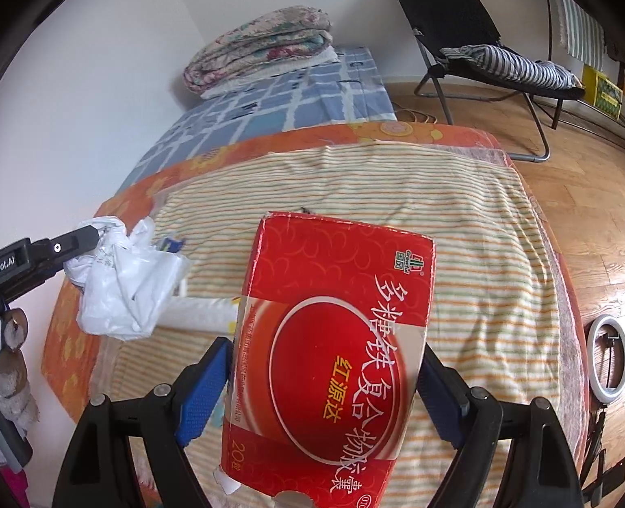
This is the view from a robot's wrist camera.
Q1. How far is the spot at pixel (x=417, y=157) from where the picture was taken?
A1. 32.2 centimeters.

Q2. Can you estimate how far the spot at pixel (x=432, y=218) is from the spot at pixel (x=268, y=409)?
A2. 25.5 centimeters.

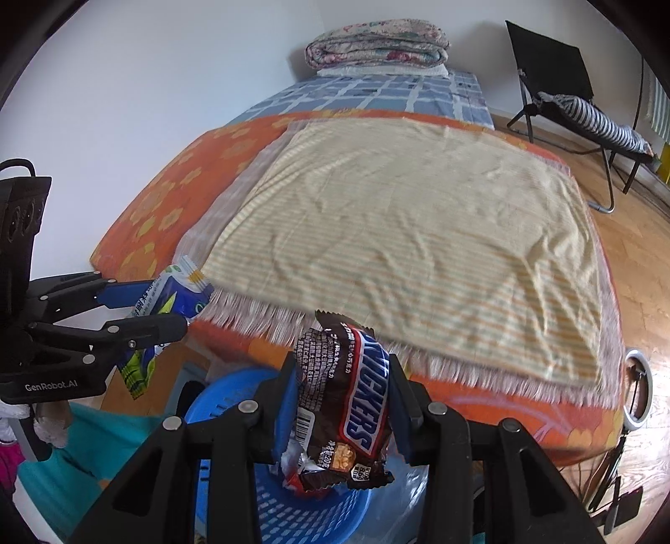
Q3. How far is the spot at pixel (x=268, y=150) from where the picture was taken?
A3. 47.8 centimeters.

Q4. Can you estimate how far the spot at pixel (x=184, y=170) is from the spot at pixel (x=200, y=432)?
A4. 75.7 centimeters.

